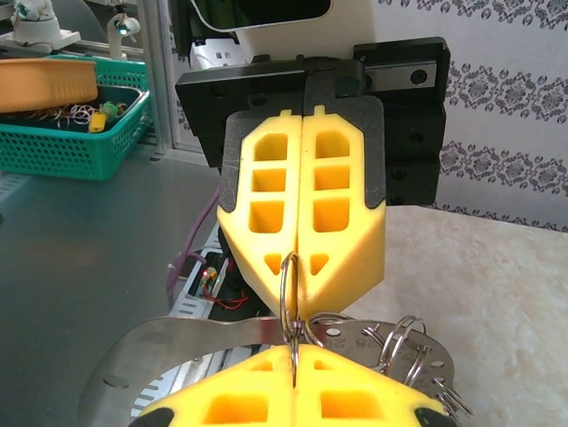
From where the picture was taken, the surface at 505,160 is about 0.685 m away.
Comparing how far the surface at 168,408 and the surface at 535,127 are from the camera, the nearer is the surface at 168,408.
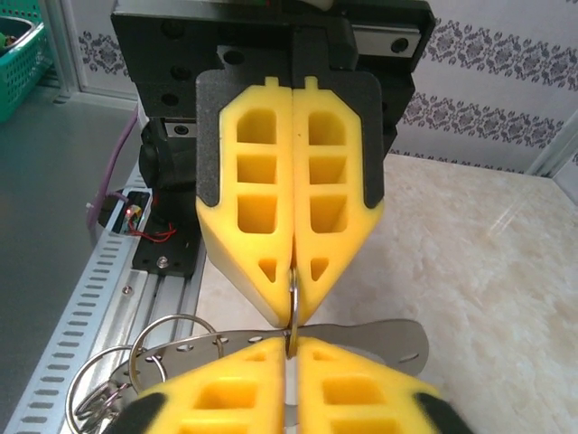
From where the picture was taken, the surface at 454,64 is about 0.668 m away.
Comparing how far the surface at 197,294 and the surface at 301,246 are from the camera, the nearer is the surface at 301,246.
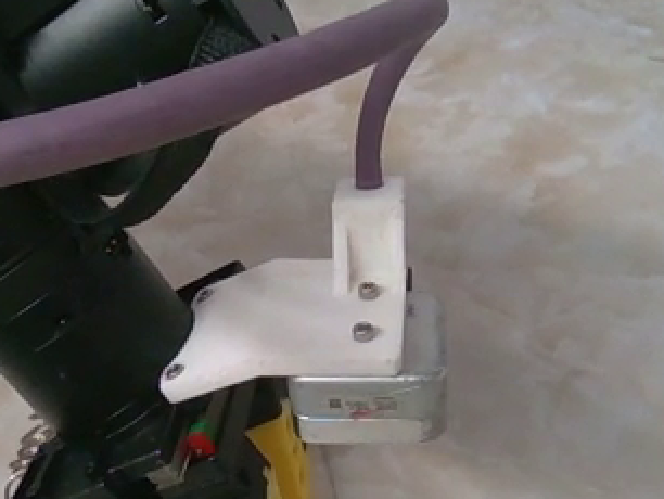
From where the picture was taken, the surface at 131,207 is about 0.209 m away.
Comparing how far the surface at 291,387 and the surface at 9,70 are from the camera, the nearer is the surface at 9,70.
